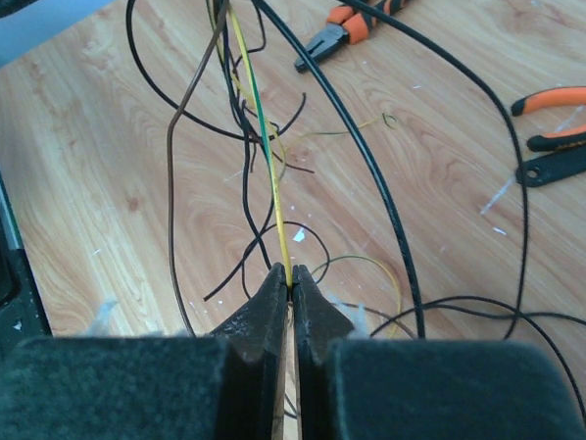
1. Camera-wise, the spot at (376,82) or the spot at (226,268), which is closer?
spot at (226,268)
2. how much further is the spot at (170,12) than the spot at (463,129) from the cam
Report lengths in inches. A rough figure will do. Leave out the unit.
7
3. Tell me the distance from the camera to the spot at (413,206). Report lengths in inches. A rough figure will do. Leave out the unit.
13
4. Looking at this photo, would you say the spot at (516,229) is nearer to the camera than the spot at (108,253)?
yes
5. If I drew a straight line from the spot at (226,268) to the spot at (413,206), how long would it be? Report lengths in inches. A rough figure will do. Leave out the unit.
7
